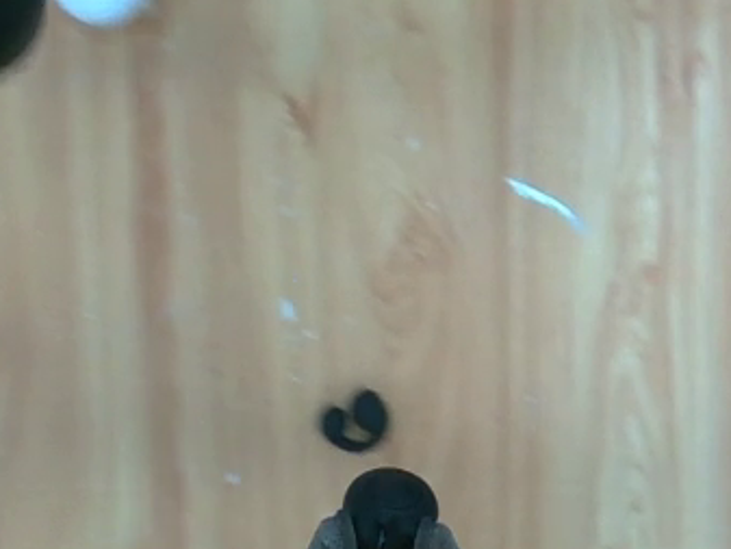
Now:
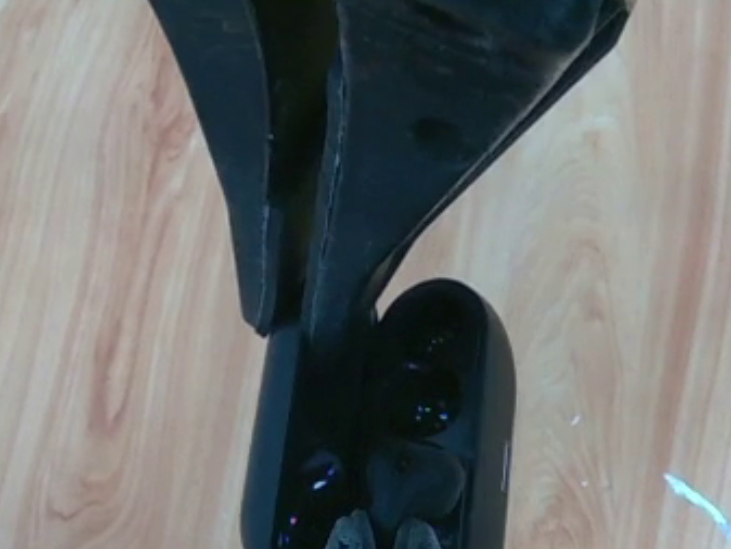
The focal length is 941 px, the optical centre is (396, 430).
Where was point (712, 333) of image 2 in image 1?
[533, 21]
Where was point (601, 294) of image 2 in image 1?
[415, 2]
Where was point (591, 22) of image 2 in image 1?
moved
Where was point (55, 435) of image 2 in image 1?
out of view
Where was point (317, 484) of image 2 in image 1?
moved
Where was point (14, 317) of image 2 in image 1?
out of view
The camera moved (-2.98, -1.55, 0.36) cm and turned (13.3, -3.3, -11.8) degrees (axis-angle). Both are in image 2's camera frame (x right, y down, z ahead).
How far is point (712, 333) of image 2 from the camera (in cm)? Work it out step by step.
Same point in image 1: (533, 21)
Lens distortion: small
With the camera's turn undone = (533, 21) rotated by (-13.3, 3.3, 11.8) degrees = (633, 295)
Shift in x = 633 - 712 = -79 px
Pixels from centre = 633 - 396 = 237 px
Depth = (focal length · move right - pixels from centre · move ahead) / shift = (941 · (-2.98) - 237 · 0.36) / (-79) = (-2804.18 - 85.32) / (-79) = -2889.5 / (-79) = 36.6 cm
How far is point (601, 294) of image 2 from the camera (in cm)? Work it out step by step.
Same point in image 1: (415, 2)
Lens distortion: small
With the camera's turn undone = (415, 2) rotated by (-13.3, 3.3, 11.8) degrees = (526, 259)
Shift in x = 526 - 601 = -75 px
Pixels from centre = 526 - 396 = 130 px
Depth = (focal length · move right - pixels from centre · move ahead) / shift = (941 · (-2.98) - 130 · 0.36) / (-75) = (-2804.18 - 46.8) / (-75) = -2850.98 / (-75) = 38.0 cm
